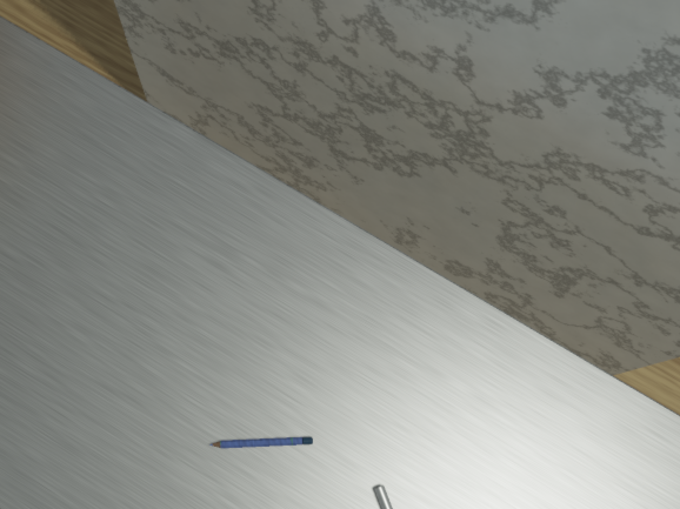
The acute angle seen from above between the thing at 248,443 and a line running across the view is 3°.
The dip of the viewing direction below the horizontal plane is 77°.
